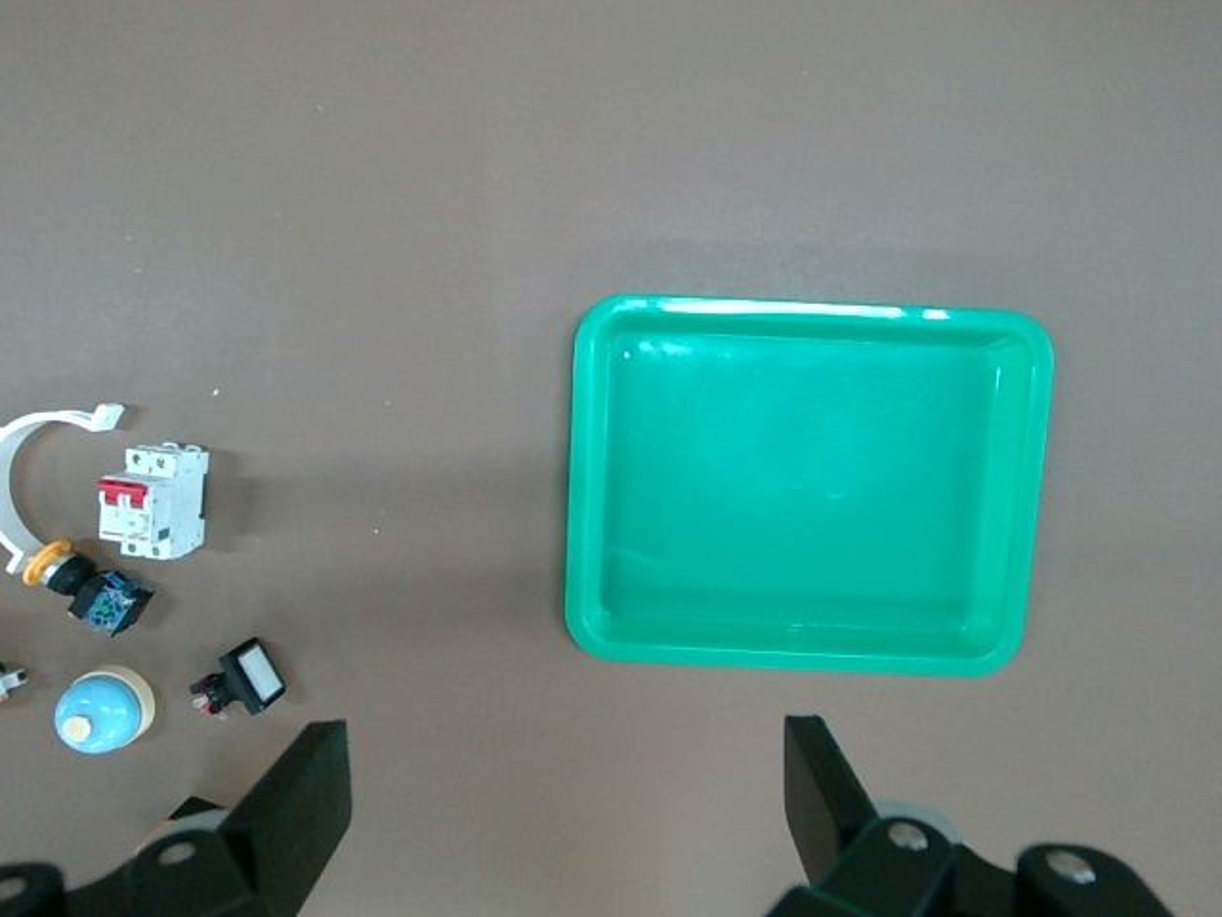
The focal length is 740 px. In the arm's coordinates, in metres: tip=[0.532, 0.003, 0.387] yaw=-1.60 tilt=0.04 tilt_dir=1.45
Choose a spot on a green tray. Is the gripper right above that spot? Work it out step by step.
Green tray: at (804, 478)
Going straight down, the gripper lands at: (618, 483)
Gap right in the image ≈ 0.138 m
Gap up in the image ≈ 0.003 m
Image right, in the arm's axes = (cos(yaw), sin(yaw)) = (cos(-1.60), sin(-1.60)) = (-0.029, -1.000)
Image up, in the arm's axes = (-sin(yaw), cos(yaw)) = (1.000, -0.029)
Move = gap right × image right + gap up × image up = 0.138 × (-0.029, -1.000) + 0.003 × (1.000, -0.029) = (-0.001, -0.138) m
Goal = tip + move = (0.532, 0.003) + (-0.001, -0.138) = (0.531, -0.135) m
Distance to move = √((-0.001)² + (-0.138)²) = 0.138 m
Lined up (within 0.02 m)? 0.138 ≥ 0.02, so no
